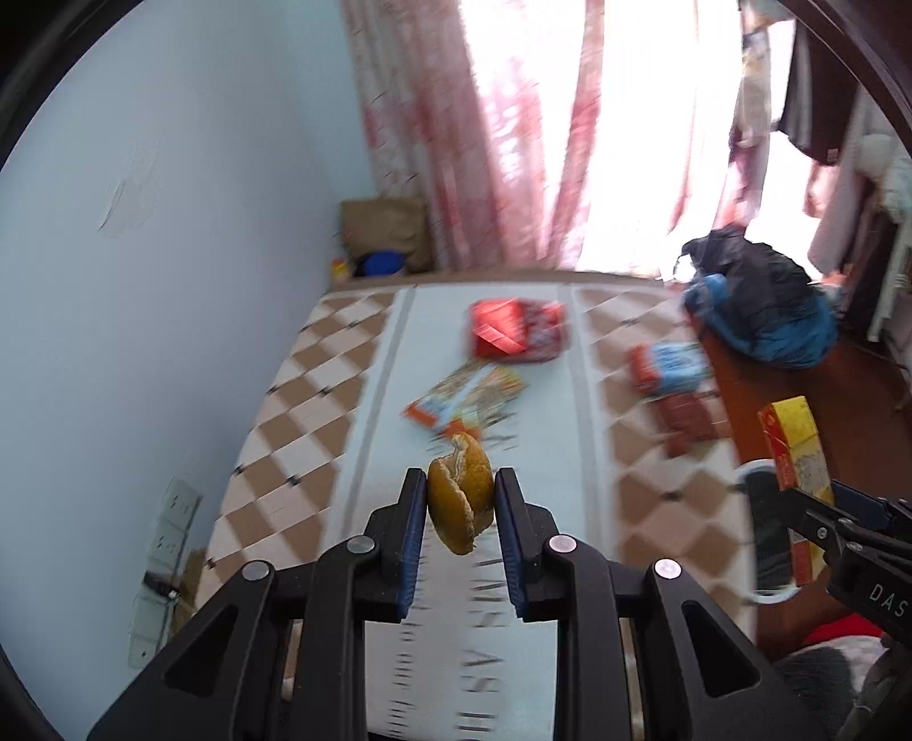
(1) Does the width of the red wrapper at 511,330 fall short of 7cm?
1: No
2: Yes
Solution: 1: No
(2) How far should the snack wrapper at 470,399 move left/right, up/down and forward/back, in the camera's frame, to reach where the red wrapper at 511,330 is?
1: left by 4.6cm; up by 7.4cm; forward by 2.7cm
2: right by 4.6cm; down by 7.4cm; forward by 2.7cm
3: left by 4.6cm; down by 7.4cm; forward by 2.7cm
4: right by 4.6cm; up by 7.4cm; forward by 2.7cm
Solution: 4: right by 4.6cm; up by 7.4cm; forward by 2.7cm
